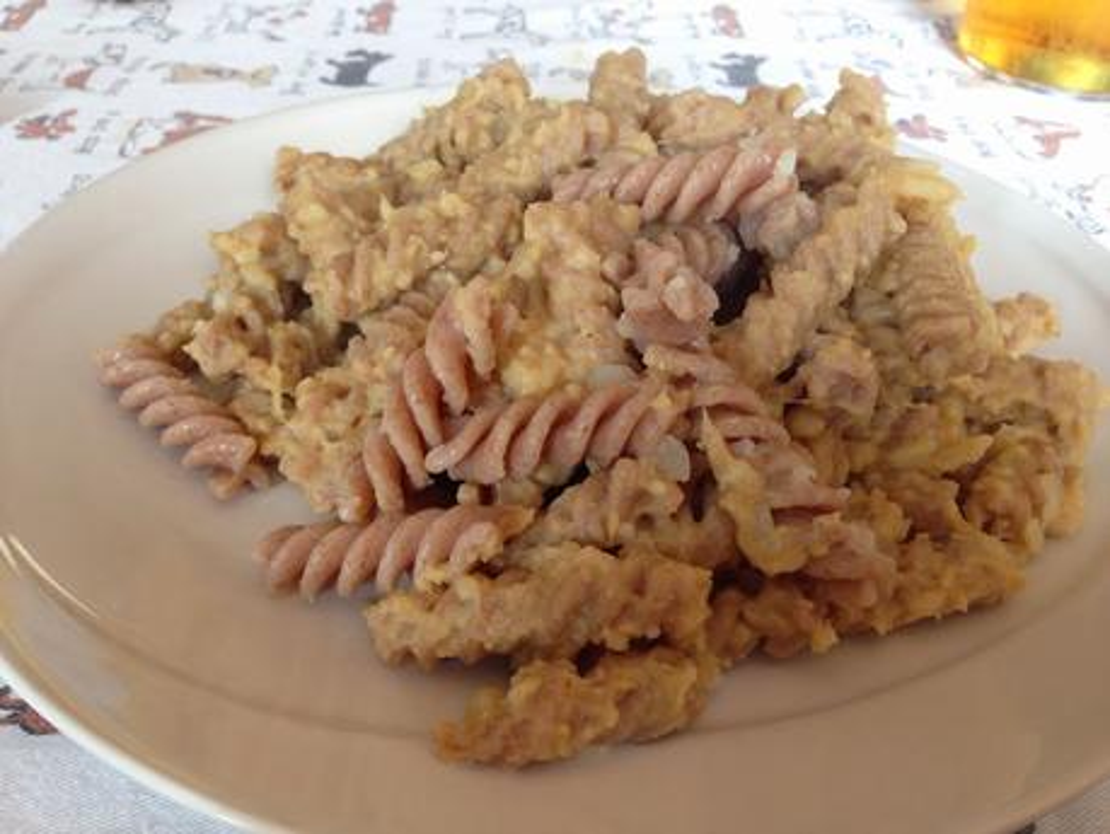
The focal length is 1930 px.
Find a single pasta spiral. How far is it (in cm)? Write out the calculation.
Pixel: (388, 549)
Edge pixels: (264, 566), (530, 520)
Apparent size = √((530 − 264)² + (566 − 520)²) = 270 px
True size ≈ 4.5 cm
Distance from the camera = focal length × true size / apparent size = 1930 × 4.5 / 270 = 32.2 cm
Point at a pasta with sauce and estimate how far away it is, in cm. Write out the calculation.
Pixel: (622, 392)
Edge pixels: (100, 371), (1094, 421)
Apparent size = √((1094 − 100)² + (421 − 371)²) = 995 px
True size ≈ 17.8 cm
Distance from the camera = focal length × true size / apparent size = 1930 × 17.8 / 995 = 34.5 cm
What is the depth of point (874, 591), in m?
0.315
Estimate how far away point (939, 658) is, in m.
0.312
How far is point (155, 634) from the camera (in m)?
0.311
